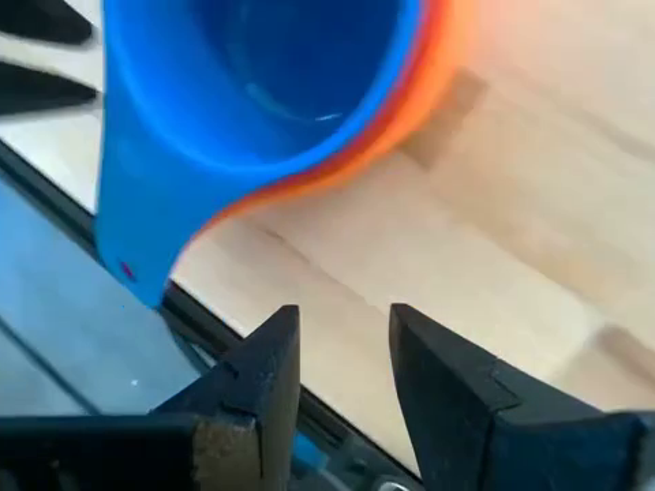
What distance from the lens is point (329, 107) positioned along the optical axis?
0.14 meters

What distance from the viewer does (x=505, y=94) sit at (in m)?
0.13

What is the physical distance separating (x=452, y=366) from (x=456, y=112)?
89 mm

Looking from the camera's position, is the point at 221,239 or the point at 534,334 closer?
the point at 534,334

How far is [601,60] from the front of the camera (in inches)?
4.72

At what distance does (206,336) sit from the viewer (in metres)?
0.20

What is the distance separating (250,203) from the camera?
108 millimetres

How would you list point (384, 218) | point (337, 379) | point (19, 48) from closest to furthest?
point (384, 218) → point (337, 379) → point (19, 48)

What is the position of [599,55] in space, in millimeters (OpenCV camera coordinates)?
(72, -50, 120)

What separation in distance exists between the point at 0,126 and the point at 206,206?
0.604ft

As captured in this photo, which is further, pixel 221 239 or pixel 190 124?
pixel 221 239

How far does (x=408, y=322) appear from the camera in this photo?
0.09 meters

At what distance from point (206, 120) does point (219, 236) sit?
7.4cm

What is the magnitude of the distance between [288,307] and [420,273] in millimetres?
66

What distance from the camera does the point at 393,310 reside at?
10.5 cm

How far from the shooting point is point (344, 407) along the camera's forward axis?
18.1 cm

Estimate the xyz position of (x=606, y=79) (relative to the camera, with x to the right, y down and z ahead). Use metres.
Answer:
(0.074, -0.044, 0.120)

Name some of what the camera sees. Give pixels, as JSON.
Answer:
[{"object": "wider orange plastic measuring cup", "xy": [416, 101]}]
